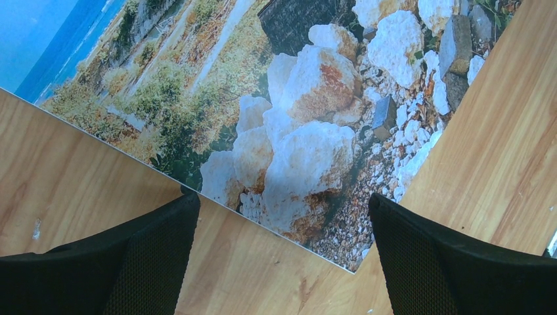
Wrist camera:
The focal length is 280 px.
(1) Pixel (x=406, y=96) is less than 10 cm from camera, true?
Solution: No.
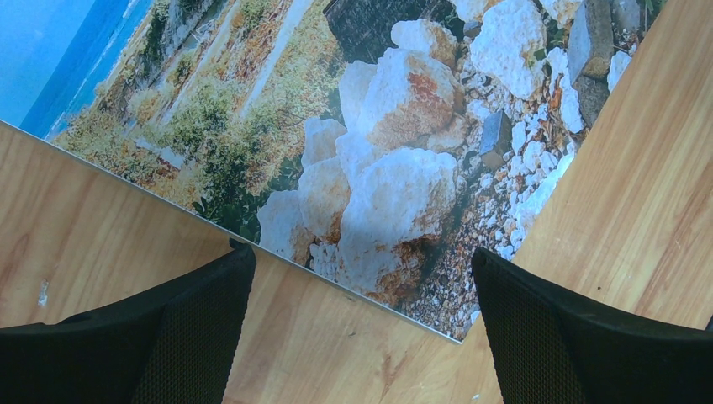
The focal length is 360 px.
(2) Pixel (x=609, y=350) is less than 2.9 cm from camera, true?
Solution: No.
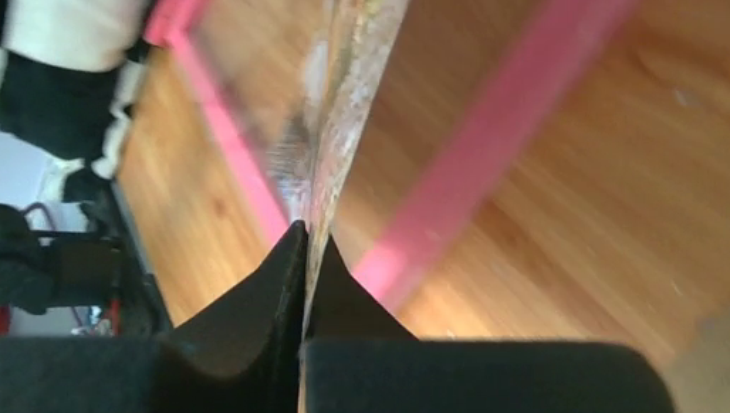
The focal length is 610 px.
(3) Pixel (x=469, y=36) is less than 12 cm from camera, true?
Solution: No.
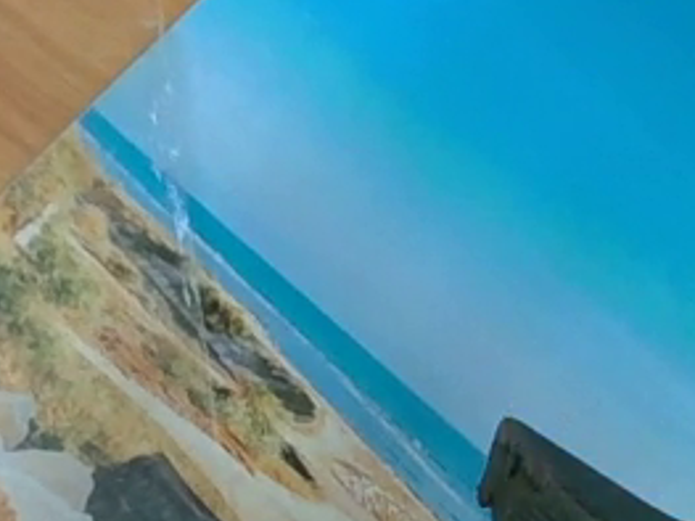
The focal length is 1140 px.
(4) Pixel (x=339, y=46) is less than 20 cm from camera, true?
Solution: No.
